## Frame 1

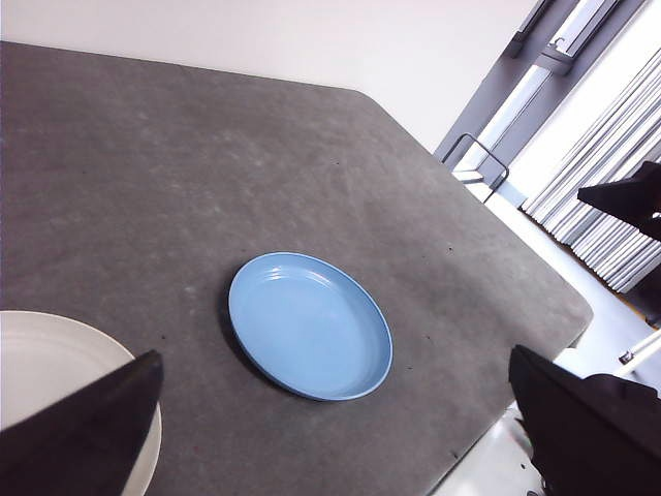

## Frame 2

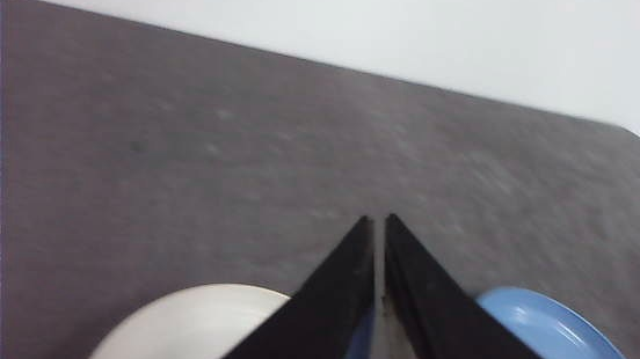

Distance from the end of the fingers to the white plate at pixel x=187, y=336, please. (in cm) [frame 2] Roughly 34.0 cm.
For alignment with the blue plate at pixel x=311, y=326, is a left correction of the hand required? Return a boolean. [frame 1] True
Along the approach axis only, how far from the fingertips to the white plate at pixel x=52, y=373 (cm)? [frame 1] Roughly 21.4 cm.
